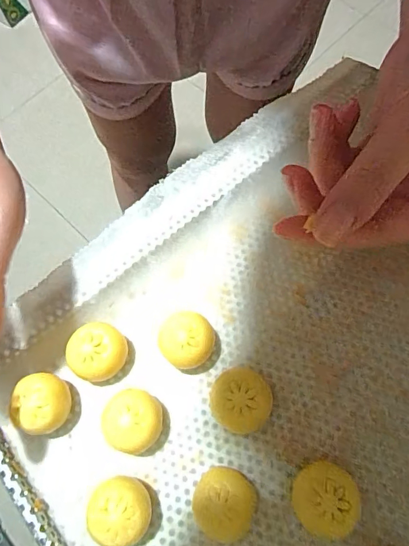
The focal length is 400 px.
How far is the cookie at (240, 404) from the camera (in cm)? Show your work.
Endpoints: (240, 366), (241, 435)
Actual size ≈ 3.3 cm
Apparent size = √((241 - 240)² + (435 - 366)²) = 69 px
Distance = focal length · actual size / apparent size = 400 · 3.3 / 69 = 19.1 cm
